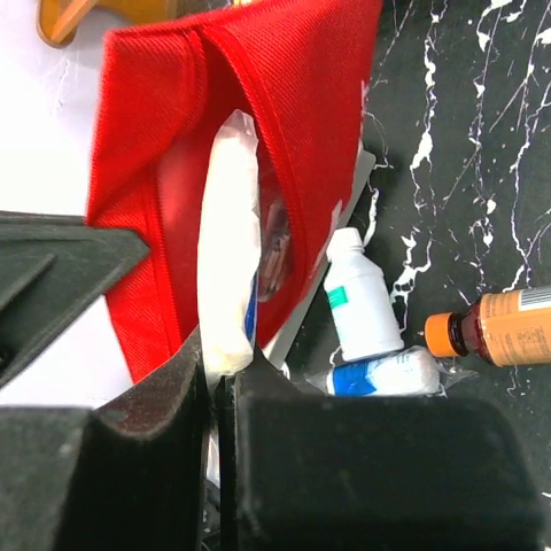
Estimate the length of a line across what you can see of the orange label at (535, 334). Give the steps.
Physical size ≈ 4.1 cm
Edge pixels: (529, 289), (540, 362)
Size in pixels = √((540 − 529)² + (362 − 289)²) = 74 px
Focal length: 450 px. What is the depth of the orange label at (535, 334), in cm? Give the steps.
Depth = focal length × physical size / size in pixels = 450 × 4.1 / 74 = 24.9 cm
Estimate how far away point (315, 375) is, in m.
0.41
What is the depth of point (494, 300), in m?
0.27
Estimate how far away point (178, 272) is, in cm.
19.2
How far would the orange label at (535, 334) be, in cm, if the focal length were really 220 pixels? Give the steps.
Depth = focal length × physical size / size in pixels = 220 × 4.1 / 74 = 12.2 cm
